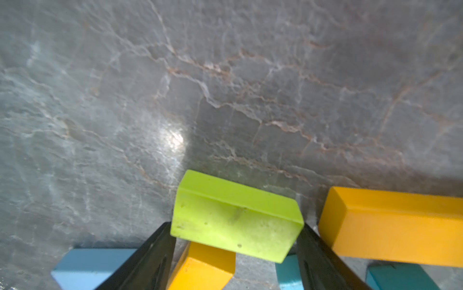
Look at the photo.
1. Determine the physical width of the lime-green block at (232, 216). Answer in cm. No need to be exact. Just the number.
3
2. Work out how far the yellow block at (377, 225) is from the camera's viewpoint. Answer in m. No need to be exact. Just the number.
0.07
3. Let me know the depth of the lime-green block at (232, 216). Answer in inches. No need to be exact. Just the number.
3
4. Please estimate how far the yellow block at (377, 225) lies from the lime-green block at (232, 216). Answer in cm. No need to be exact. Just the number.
6
